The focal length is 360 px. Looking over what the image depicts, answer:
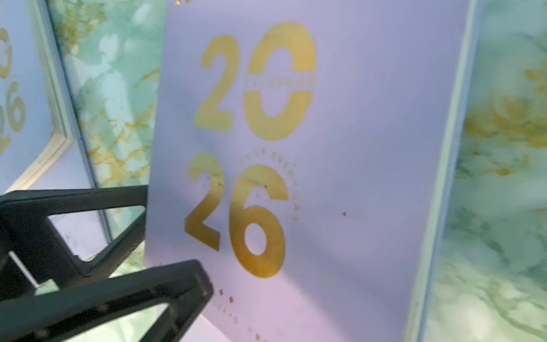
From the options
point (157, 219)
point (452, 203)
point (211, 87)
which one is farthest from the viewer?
point (157, 219)

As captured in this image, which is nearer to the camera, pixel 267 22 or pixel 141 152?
pixel 267 22

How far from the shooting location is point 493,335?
0.115m

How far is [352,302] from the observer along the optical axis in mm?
105

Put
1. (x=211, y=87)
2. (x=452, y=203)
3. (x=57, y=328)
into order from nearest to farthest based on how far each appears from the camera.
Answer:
1. (x=57, y=328)
2. (x=452, y=203)
3. (x=211, y=87)

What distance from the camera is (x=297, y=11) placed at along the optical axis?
124mm

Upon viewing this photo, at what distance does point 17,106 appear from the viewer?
27.7cm

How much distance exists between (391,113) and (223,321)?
0.103 m

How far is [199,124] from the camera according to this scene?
0.160m

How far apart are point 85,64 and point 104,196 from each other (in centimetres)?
10.3

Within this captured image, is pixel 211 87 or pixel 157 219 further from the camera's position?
pixel 157 219

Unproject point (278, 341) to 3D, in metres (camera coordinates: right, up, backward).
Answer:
(0.002, -0.058, -0.126)

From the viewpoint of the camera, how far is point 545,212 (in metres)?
0.108

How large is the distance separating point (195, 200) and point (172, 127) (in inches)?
1.52

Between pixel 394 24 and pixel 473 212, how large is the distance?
63 mm

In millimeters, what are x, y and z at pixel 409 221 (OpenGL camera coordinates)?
(37, -13, -96)

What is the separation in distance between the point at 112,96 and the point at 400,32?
18.7cm

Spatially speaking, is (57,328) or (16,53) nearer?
(57,328)

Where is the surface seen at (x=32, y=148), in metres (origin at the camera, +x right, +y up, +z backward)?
(-0.180, 0.015, -0.265)

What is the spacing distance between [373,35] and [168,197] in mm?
120

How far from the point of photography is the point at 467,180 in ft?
0.391

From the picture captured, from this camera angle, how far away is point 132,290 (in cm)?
10.8

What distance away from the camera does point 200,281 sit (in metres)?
0.120
